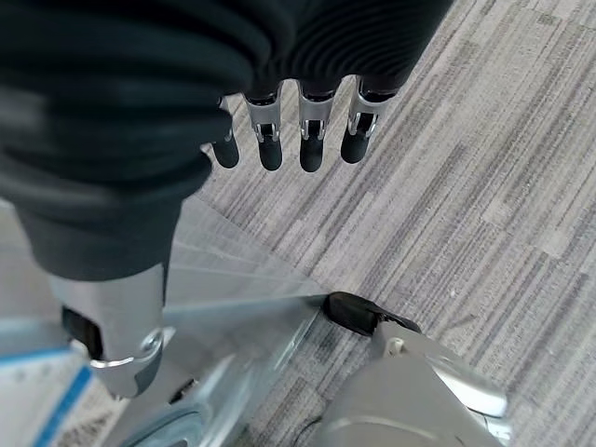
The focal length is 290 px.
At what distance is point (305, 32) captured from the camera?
0.219ft

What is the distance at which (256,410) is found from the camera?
1.946 feet

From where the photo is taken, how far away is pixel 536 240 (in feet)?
1.722

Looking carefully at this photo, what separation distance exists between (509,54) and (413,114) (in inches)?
8.51

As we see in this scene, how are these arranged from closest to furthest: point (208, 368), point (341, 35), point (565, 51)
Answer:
point (341, 35) → point (208, 368) → point (565, 51)

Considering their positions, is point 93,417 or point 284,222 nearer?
point 93,417

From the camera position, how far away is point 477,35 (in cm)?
61.3

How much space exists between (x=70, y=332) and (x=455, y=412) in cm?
15.5

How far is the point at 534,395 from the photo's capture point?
489mm

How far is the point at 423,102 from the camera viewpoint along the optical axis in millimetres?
617

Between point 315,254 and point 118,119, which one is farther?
point 315,254

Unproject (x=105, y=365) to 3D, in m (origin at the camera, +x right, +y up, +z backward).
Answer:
(-0.048, -0.035, -0.080)

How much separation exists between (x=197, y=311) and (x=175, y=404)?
0.087 metres

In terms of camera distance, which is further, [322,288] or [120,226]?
[322,288]

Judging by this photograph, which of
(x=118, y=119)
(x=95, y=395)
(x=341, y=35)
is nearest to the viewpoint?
(x=118, y=119)

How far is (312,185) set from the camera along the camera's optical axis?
0.647 meters

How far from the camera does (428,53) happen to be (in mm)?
632

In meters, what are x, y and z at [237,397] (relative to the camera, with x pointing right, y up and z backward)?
(-0.058, -0.201, -0.372)

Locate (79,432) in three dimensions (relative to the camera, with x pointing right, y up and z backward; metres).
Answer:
(-0.080, -0.077, -0.115)

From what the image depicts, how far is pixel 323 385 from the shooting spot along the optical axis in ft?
1.881

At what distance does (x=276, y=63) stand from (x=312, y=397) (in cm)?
61.5

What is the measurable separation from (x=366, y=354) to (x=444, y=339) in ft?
0.464

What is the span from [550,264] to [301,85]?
2.053ft
